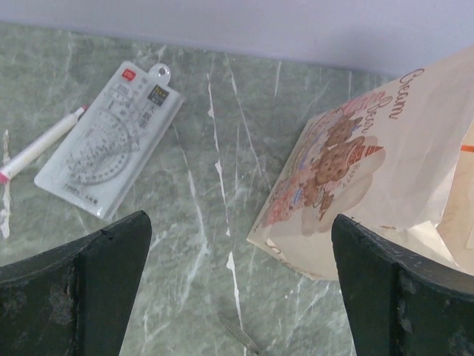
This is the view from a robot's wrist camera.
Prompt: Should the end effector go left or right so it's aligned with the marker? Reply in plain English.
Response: Left for the marker.

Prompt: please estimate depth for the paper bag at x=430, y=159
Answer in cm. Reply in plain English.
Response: Around 21.3 cm.

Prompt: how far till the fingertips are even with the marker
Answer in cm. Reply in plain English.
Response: The marker: 14.1 cm.

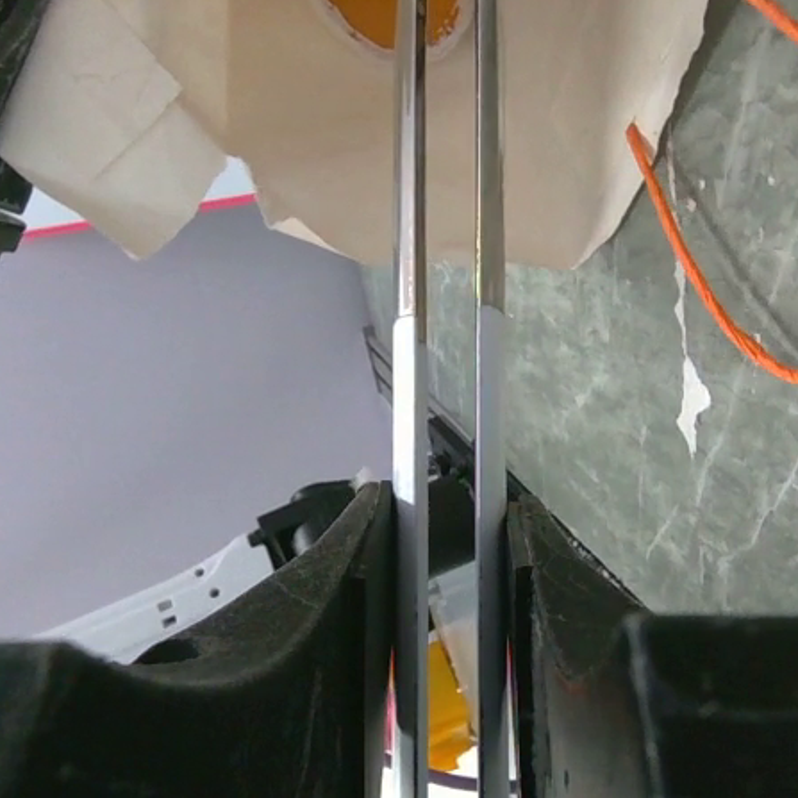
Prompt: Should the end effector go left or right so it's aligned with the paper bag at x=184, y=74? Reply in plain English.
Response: Left for the paper bag.

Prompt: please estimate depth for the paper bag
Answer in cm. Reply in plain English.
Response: Around 22.6 cm.

